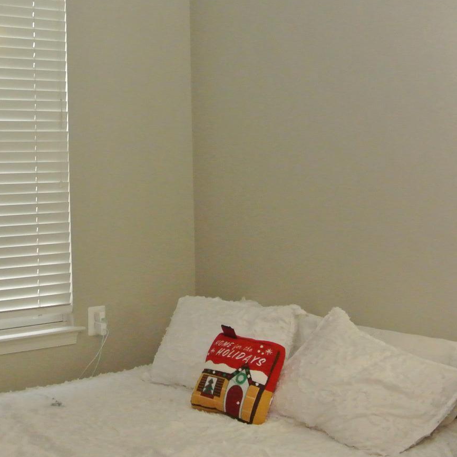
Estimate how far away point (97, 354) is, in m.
3.452
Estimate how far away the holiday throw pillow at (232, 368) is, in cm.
293.8
